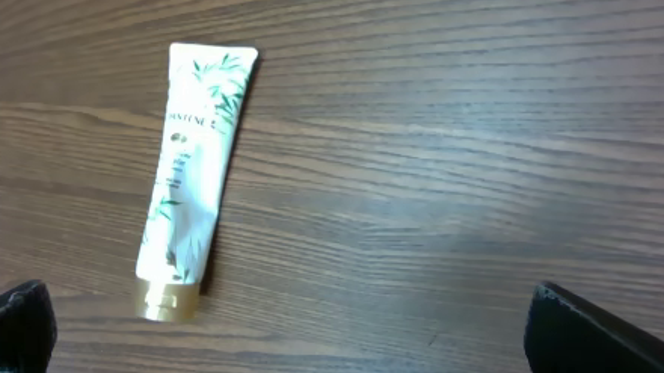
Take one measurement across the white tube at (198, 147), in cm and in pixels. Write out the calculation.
Real span ~ 20.9 cm
Endpoints: (171, 321), (214, 46)
Span in the image = sqrt((214 - 171)**2 + (321 - 46)**2) = 278 px
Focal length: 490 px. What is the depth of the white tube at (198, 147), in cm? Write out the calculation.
Distance from the camera = focal length * real span / span in the image = 490 * 20.9 / 278 = 36.8 cm
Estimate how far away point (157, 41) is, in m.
0.436
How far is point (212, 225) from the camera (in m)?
0.383
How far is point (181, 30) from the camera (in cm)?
42.8
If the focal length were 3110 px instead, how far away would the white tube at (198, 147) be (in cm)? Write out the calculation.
Distance from the camera = focal length * real span / span in the image = 3110 * 20.9 / 278 = 233.8 cm
